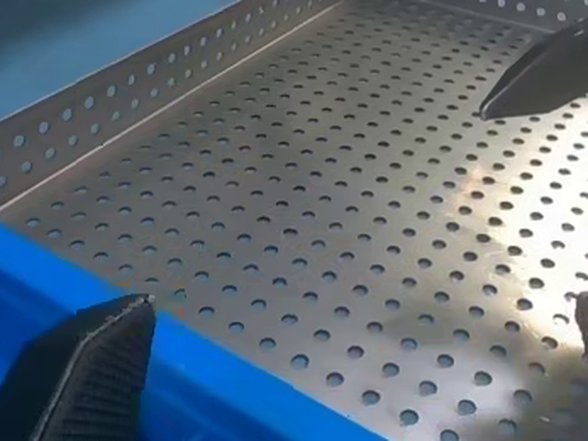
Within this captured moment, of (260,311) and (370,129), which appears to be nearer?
(260,311)

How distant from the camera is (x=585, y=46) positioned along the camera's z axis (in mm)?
237

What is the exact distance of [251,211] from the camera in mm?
311

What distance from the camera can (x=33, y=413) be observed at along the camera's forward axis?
0.223 ft

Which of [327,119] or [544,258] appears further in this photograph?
[327,119]

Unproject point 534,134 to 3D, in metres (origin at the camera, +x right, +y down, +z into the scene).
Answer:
(0.133, -0.047, 0.366)

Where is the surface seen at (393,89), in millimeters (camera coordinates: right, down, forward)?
(61, -79, 406)

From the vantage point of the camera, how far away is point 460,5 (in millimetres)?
505

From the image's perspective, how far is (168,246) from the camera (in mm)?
290

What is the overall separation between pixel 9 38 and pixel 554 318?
390 mm

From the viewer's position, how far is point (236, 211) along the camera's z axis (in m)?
0.313

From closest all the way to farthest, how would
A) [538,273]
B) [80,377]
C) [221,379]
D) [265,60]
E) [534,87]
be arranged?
[80,377], [221,379], [534,87], [538,273], [265,60]

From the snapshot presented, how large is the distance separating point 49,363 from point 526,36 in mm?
460

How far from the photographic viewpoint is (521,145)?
1.173 ft

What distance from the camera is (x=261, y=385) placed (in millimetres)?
162

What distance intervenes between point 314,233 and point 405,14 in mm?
267

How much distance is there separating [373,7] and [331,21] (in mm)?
44

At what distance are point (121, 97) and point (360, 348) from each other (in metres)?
0.196

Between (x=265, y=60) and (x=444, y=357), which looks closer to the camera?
(x=444, y=357)

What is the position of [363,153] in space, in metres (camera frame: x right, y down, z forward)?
(0.037, -0.034, 0.348)

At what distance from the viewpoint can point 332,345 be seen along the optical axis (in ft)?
0.808

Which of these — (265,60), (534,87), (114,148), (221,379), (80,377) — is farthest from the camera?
(265,60)

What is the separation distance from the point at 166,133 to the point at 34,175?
0.075m
